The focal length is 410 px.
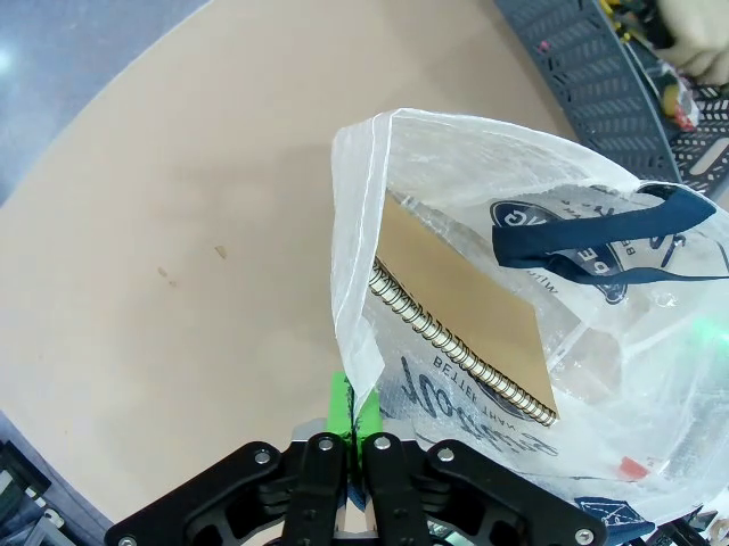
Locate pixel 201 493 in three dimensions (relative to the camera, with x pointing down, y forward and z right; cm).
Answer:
(5.0, 8.2, -3.8)

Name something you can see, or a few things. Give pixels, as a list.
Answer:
- brown-covered spiral notebook (467, 300)

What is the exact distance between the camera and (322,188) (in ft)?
1.108

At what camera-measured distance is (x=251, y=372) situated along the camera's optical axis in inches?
14.59

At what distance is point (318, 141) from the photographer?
32.8 centimetres

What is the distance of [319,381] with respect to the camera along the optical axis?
380mm

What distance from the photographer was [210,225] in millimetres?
335

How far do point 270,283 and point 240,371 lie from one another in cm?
9.1

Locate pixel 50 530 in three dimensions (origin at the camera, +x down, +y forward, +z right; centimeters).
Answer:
(132.2, 140.2, -164.5)

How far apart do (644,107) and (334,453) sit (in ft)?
0.965

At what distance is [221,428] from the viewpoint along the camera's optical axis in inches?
15.01

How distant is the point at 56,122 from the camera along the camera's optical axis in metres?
1.045

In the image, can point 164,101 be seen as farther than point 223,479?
Yes

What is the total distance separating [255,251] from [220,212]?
0.151 ft

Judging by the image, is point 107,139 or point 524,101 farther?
point 524,101

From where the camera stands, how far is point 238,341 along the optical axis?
36.2 cm

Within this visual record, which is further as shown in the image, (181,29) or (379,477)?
(181,29)

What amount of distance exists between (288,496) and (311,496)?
0.054 ft
